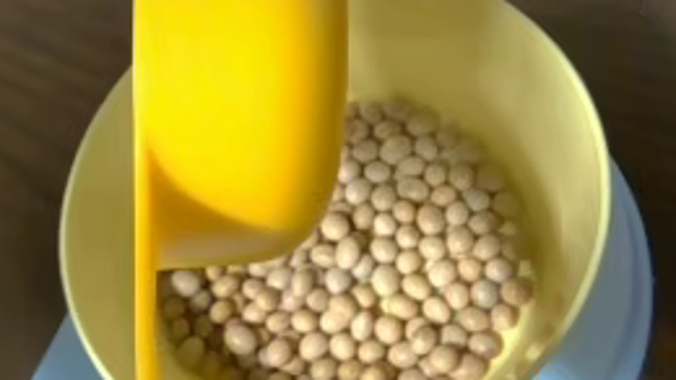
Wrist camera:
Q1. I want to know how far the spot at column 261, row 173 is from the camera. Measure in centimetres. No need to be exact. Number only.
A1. 12

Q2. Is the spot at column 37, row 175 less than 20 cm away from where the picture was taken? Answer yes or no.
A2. no

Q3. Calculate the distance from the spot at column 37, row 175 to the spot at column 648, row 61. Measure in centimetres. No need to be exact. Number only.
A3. 21

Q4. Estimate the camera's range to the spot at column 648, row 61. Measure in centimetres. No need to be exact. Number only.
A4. 28

